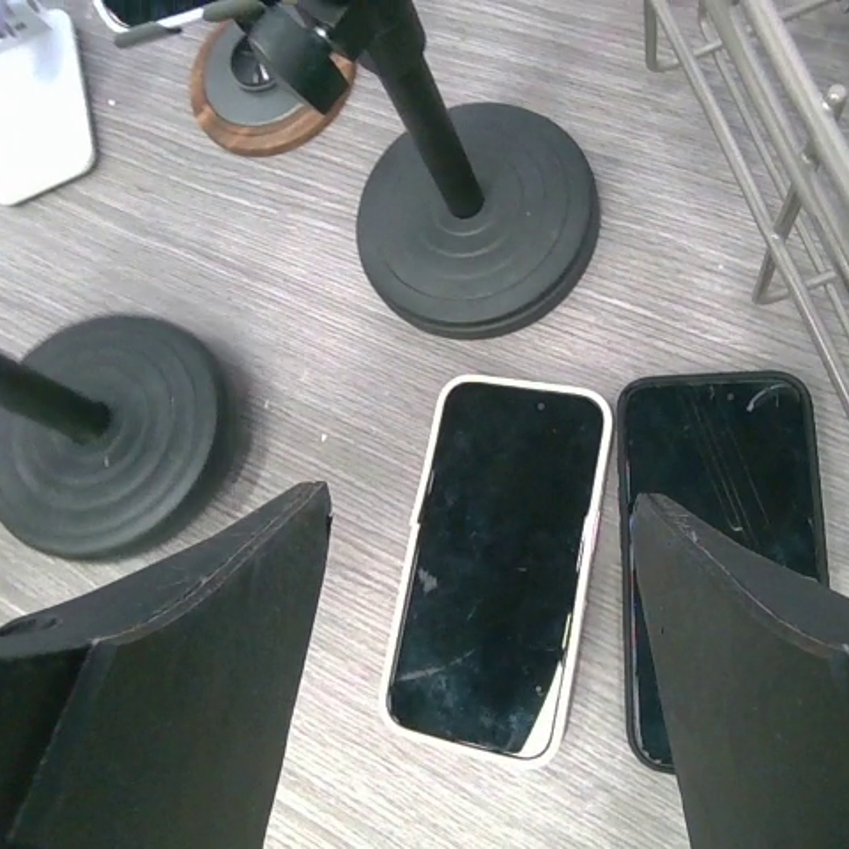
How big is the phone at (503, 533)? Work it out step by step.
True size ≈ 14.9 cm
Edge pixels: (465, 751), (530, 382)
Size in the image = √((530 − 465)² + (751 − 382)²) = 375 px
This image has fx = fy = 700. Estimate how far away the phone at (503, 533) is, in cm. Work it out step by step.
Distance = focal length × true size ÷ size in the image = 700 × 14.9 ÷ 375 = 27.8 cm
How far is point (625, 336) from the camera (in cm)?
29.8
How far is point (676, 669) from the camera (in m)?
0.114
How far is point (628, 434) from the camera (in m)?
0.279
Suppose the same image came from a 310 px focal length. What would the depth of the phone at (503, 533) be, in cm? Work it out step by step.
Distance = focal length × true size ÷ size in the image = 310 × 14.9 ÷ 375 = 12.3 cm
